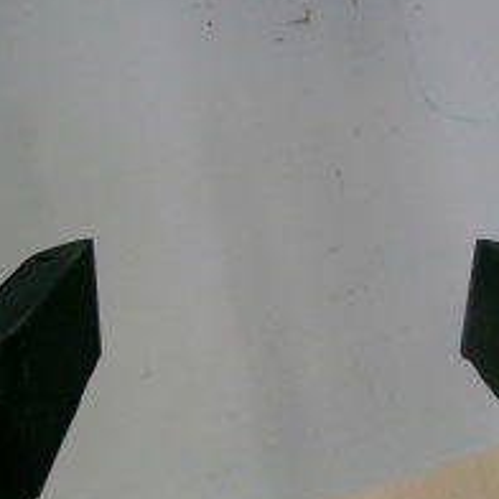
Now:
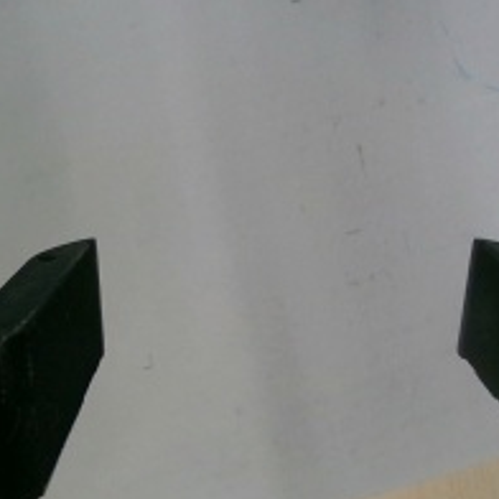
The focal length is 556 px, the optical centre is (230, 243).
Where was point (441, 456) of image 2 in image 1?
[417, 456]
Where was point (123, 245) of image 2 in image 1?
[122, 263]
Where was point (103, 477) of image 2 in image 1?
[103, 480]
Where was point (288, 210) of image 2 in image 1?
[274, 229]
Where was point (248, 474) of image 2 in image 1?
[238, 475]
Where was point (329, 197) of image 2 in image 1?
[311, 217]
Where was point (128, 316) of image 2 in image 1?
[127, 329]
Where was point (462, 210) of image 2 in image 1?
[432, 228]
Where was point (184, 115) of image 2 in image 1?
[178, 143]
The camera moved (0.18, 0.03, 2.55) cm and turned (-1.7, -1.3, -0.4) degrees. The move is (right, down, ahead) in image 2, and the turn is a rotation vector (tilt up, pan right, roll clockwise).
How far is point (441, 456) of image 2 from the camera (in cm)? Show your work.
In image 1: (417, 456)
Lens distortion: small
Without the rotation = (417, 456) rotated by (1.7, 1.3, 0.4) degrees = (428, 440)
Disparity in y = 440 - 456 = -16 px
Pixels from centre = 440 - 243 = 197 px
Depth = (focal length * move down - pixels from centre * move ahead) / disparity = (556 * 0.03 - 197 * 2.55) / (-16) = (16.68 - 502.35) / (-16) = -485.67 / (-16) = 30.4 cm
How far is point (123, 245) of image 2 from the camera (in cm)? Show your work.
In image 1: (122, 263)
Lens distortion: small
Without the rotation = (122, 263) rotated by (1.7, 1.3, 0.4) degrees = (135, 246)
Disparity in x = 135 - 123 = 12 px
Pixels from centre = 135 - 230 = -95 px
Depth = (focal length * move right - pixels from centre * move ahead) / disparity = (556 * 0.18 - (-95) * 2.55) / 12 = (100.08 - (-242.25)) / 12 = 342.33 / 12 = 28.5 cm
